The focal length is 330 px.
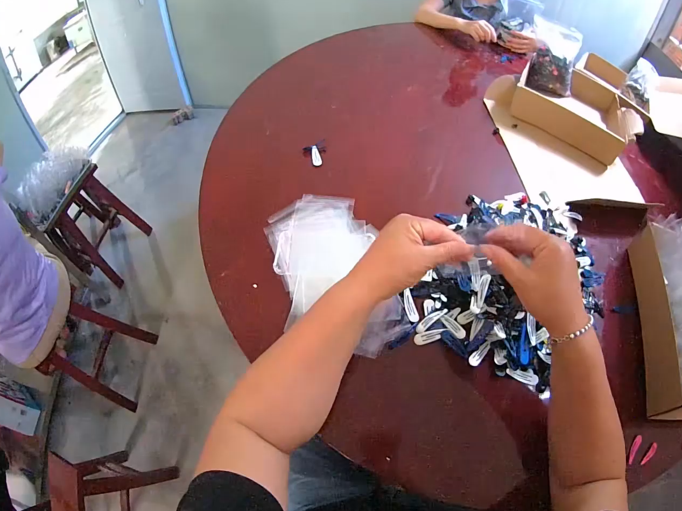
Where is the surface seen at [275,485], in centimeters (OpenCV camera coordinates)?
(-7.2, 21.6, 25.8)

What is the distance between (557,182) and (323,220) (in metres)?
0.442

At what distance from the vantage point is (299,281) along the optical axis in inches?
16.82

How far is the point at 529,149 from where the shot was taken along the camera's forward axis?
569 millimetres

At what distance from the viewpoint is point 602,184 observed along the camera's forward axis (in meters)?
0.520

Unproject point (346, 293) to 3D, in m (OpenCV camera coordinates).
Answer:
(0.005, 0.036, 0.317)

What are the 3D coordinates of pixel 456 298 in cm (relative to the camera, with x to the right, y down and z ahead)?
(14.3, 5.3, 39.5)

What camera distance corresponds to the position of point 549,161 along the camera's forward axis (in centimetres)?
55.1

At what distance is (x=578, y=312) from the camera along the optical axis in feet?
0.805

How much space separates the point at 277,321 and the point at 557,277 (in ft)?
1.040

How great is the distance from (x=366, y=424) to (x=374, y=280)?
0.209 metres

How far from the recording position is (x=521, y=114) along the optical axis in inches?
23.83

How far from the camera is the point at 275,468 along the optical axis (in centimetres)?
27.0

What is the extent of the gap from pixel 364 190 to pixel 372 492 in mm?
455

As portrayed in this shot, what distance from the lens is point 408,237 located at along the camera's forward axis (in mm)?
324

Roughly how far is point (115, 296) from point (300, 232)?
149.6cm

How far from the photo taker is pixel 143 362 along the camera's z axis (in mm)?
1214
